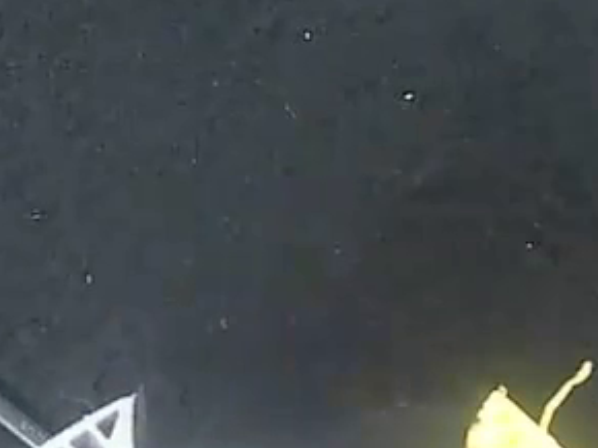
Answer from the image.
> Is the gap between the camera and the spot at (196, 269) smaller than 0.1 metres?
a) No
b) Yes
a)
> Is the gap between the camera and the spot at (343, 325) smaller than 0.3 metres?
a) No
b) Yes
b)
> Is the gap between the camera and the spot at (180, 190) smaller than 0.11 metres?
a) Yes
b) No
b)
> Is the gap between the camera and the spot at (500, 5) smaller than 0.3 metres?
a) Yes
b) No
a)
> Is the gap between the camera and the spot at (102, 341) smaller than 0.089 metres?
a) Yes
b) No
b)
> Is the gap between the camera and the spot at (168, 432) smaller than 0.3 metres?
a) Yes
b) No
a)
